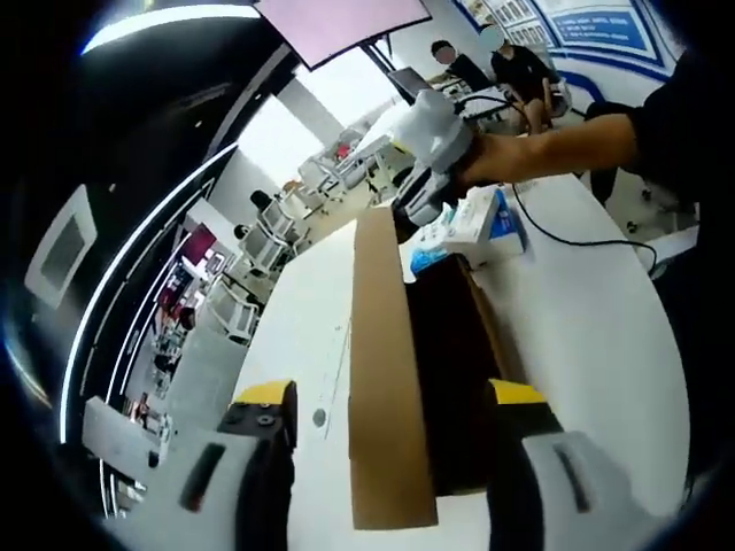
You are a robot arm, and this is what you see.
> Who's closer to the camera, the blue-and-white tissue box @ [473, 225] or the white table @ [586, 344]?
white table
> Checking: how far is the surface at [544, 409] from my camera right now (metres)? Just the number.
0.069
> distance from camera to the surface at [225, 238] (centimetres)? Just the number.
486.0
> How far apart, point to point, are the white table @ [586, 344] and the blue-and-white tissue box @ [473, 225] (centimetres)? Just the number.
23.7
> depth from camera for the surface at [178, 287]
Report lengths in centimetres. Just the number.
232.6
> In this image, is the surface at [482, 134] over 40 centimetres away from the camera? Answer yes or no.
No.
